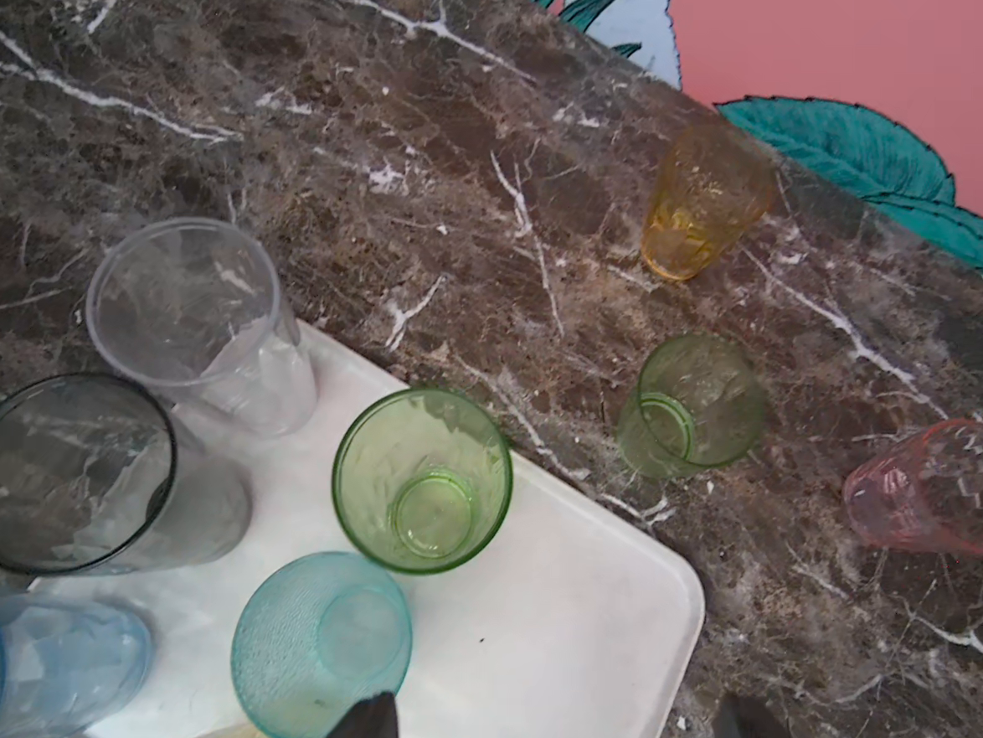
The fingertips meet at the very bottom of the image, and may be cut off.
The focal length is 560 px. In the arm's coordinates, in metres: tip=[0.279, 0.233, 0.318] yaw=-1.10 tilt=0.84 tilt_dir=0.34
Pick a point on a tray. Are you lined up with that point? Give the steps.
Tray: pixel (556, 634)
Where the gripper would land if lowered straight down: (483, 657)
Error right in the image ≈ 0.048 m
Error up in the image ≈ 0.014 m
Image right, in the arm's axes = (cos(yaw), sin(yaw)) = (cos(-1.10), sin(-1.10)) = (0.454, -0.891)
Image up, in the arm's axes = (-sin(yaw), cos(yaw)) = (0.891, 0.454)
Move = error right × image right + error up × image up = 0.048 × (0.454, -0.891) + 0.014 × (0.891, 0.454) = (0.034, -0.036) m
Goal = tip + move = (0.279, 0.233) + (0.034, -0.036) = (0.313, 0.197) m
Distance to move = √(0.034² + (-0.036)²) = 0.050 m
Lined up (within 0.02 m)? 0.050 ≥ 0.02, so no
